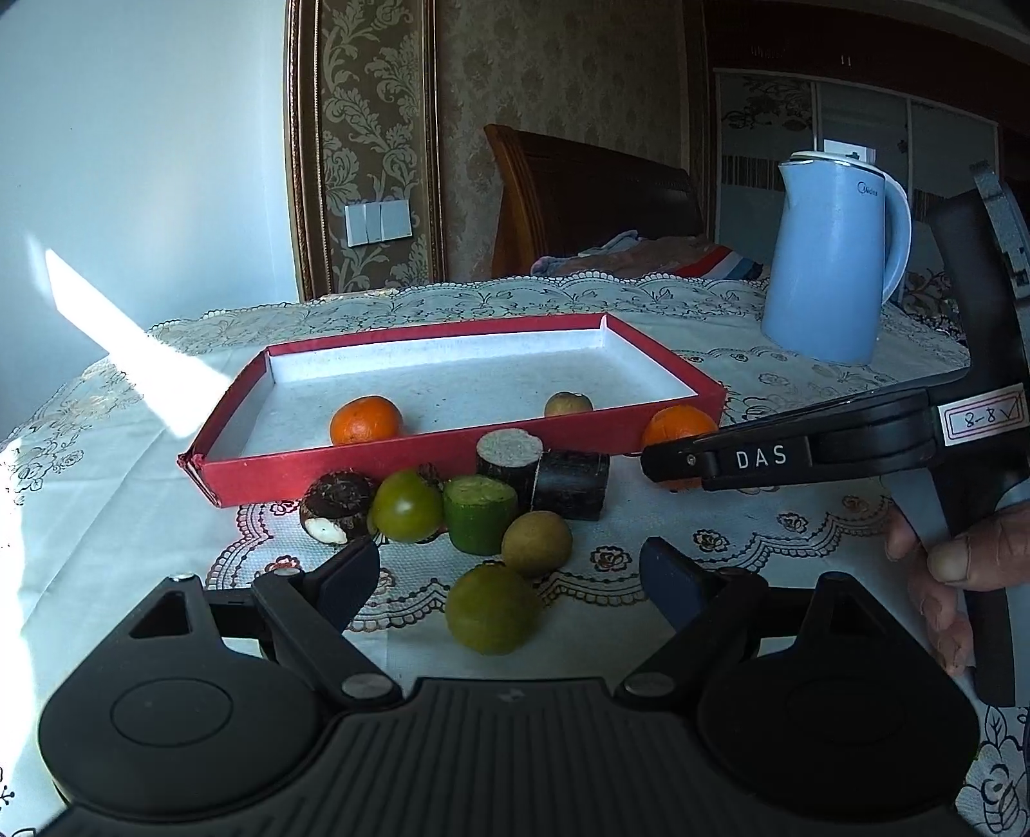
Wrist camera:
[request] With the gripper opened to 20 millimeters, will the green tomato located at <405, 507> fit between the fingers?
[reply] no
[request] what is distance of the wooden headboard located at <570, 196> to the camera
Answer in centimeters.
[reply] 140.8 centimeters
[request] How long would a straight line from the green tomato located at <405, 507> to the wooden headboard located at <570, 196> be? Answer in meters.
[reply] 1.451 meters
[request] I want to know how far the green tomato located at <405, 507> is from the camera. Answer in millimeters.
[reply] 207 millimeters
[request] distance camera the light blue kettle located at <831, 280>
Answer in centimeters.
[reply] 41.2 centimeters
